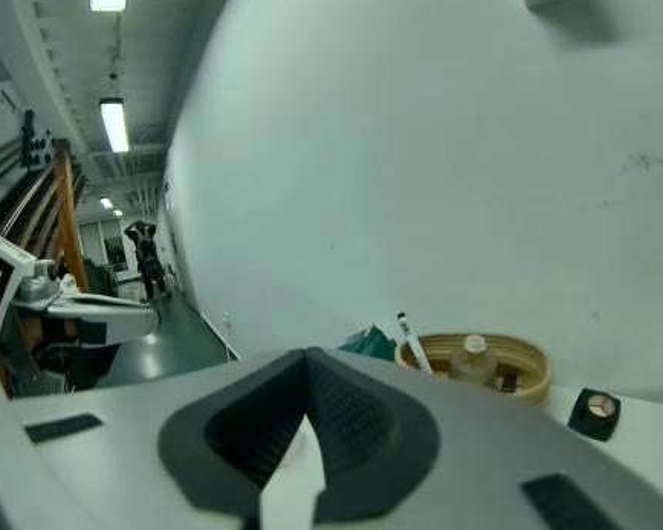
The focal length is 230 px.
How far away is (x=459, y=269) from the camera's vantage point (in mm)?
357

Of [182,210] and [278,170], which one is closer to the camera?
[278,170]

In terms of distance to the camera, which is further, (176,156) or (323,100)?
(176,156)

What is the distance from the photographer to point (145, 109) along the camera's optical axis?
1705mm

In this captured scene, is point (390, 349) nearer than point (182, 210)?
Yes

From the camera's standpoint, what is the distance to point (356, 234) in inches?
19.51

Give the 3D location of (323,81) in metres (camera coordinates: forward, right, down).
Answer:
(0.433, -0.009, -0.419)

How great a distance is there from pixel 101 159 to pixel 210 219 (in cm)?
282.4

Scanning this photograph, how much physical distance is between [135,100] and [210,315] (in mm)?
2384

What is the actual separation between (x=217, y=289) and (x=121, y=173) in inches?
123.98

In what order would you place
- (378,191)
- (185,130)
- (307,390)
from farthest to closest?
(185,130) > (378,191) > (307,390)

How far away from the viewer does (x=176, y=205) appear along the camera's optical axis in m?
2.215

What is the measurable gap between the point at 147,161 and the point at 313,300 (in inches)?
148.70

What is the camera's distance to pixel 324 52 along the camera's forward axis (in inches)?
15.69

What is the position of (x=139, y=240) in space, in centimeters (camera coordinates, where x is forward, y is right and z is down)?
(325.0, -337.7, -35.3)

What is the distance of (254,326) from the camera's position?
1.122 m

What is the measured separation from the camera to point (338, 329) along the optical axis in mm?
625

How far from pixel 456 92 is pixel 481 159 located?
0.109m

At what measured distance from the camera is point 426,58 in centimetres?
27.6

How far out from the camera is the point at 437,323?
40.8cm

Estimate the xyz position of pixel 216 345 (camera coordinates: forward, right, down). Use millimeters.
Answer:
(2000, -1075, 799)

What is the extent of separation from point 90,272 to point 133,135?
2.385 metres

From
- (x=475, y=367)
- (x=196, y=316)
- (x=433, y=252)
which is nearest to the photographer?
(x=475, y=367)
